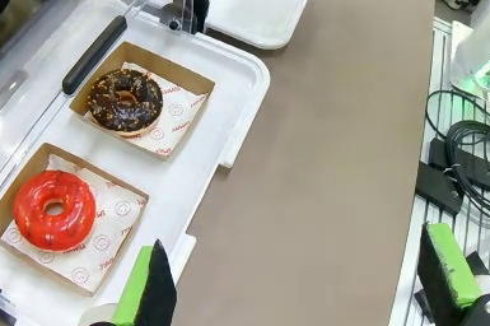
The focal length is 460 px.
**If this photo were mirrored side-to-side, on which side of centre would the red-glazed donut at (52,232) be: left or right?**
right

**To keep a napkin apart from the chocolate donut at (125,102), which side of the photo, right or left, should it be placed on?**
right

